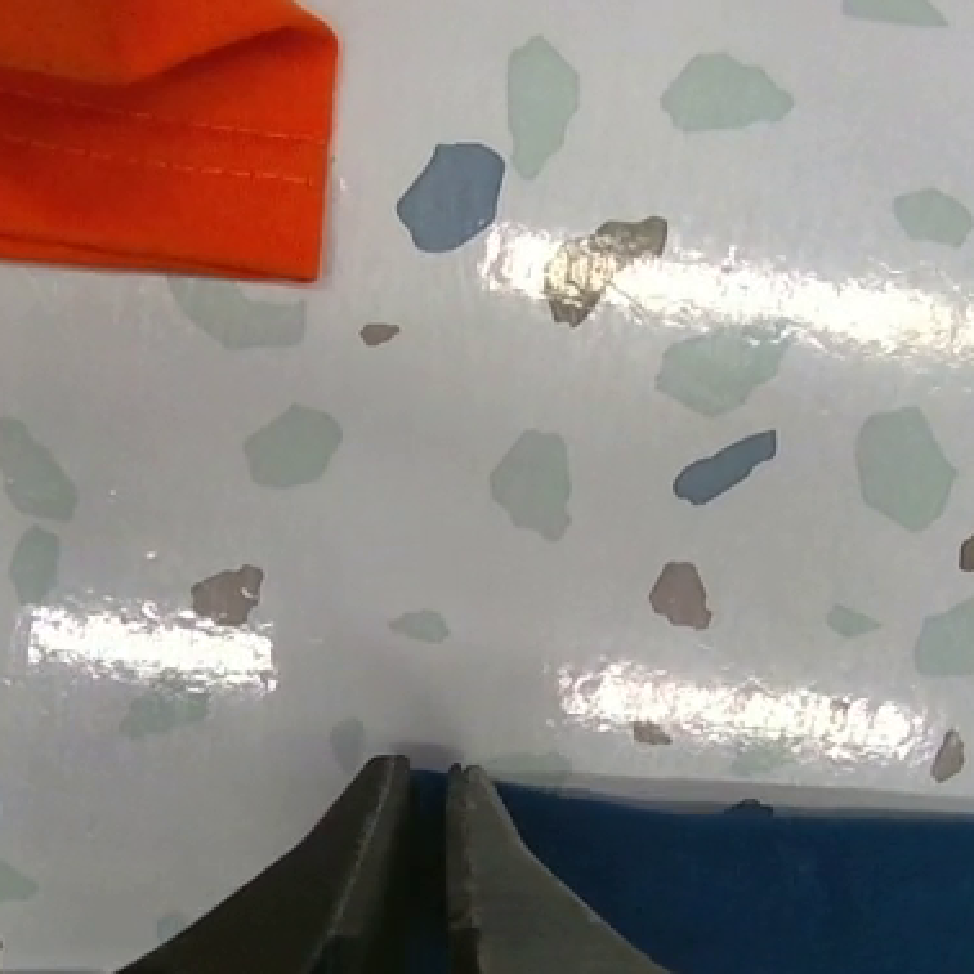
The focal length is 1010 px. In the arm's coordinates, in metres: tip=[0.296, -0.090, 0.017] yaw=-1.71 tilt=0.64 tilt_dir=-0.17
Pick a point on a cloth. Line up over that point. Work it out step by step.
Cloth: at (132, 130)
Going straight down, the gripper lands at: (428, 768)
Offset right in the picture ~ -0.038 m
Offset up in the picture ~ 0.088 m
Picture right, in the arm's axes = (cos(yaw), sin(yaw)) = (cos(-1.71), sin(-1.71)) = (-0.139, -0.990)
Picture up, in the arm's axes = (-sin(yaw), cos(yaw)) = (0.990, -0.139)
Move = offset right * picture right + offset up * picture up = -0.038 * (-0.139, -0.990) + 0.088 * (0.990, -0.139) = (0.092, 0.025) m
New position = tip + move = (0.296, -0.090) + (0.092, 0.025) = (0.388, -0.065) m
Distance to move = sqrt(0.092**2 + 0.025**2) = 0.095 m
Lined up before the move (within 0.02 m)? 0.095 >= 0.02, so no
